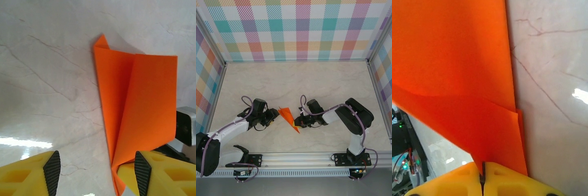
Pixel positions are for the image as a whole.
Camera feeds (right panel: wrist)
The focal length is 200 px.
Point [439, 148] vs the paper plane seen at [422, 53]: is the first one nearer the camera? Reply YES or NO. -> NO
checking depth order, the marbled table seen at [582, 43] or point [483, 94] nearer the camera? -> The marbled table seen at [582, 43], it seems.
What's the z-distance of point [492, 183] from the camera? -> About 69 mm from the camera.
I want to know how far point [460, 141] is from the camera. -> I'd say 70 mm.
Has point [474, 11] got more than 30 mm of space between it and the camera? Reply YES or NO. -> YES
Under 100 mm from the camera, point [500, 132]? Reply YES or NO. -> YES
